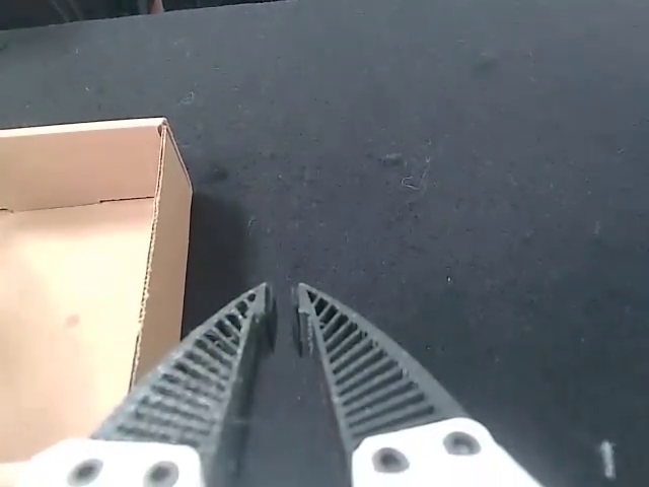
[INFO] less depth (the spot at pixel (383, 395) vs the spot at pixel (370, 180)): the spot at pixel (383, 395)
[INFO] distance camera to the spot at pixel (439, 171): 25.2 cm
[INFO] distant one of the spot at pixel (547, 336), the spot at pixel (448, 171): the spot at pixel (448, 171)
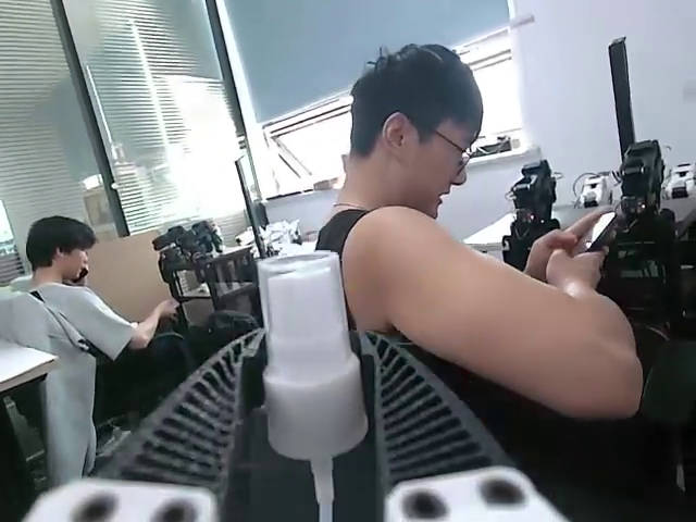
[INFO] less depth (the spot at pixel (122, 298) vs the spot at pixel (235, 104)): the spot at pixel (122, 298)
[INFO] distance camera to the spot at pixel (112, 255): 243.5 cm
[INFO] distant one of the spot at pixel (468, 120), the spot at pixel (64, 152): the spot at pixel (64, 152)
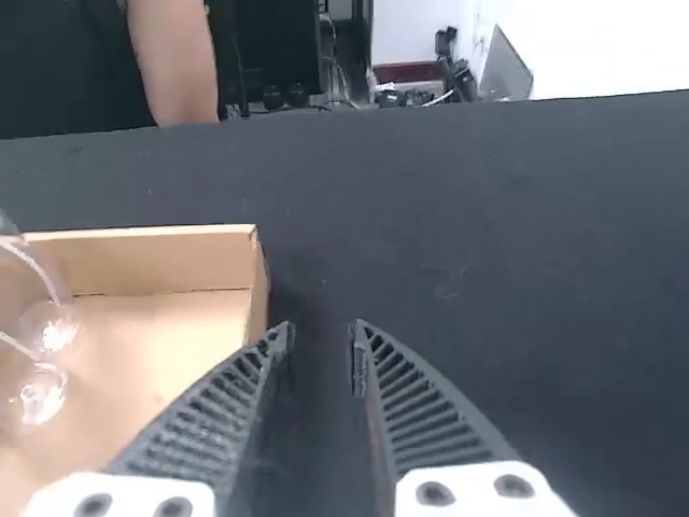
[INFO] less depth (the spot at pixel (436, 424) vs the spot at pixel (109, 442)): the spot at pixel (436, 424)
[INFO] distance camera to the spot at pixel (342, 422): 22.9 cm
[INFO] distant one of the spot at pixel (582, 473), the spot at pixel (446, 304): the spot at pixel (446, 304)
